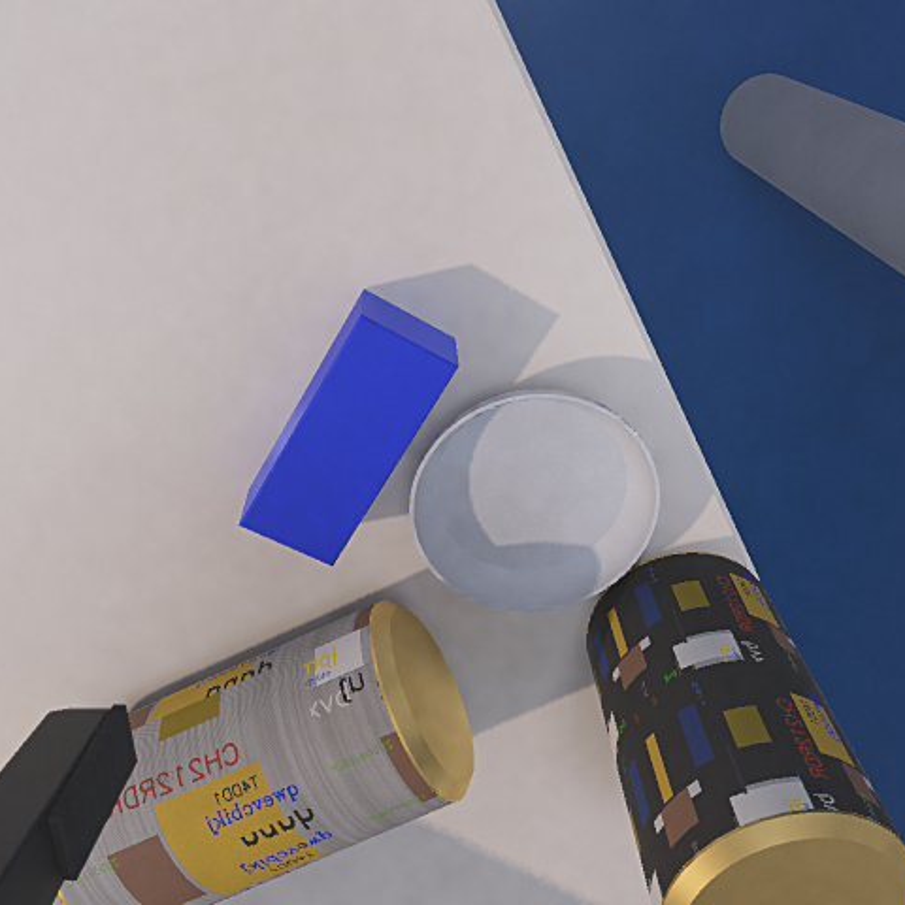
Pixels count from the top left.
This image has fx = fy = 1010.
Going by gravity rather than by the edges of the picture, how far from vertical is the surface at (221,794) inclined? 57 degrees
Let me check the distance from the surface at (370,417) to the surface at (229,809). 4.7 inches
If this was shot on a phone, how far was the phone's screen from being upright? 63 degrees
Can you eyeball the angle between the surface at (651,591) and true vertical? 0 degrees
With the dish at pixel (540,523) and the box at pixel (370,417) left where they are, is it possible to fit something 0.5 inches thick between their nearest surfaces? No
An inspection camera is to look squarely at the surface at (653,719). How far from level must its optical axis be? 0 degrees
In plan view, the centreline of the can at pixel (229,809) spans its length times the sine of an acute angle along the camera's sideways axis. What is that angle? 68 degrees
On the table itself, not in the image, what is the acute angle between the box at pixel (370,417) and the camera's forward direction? 35 degrees
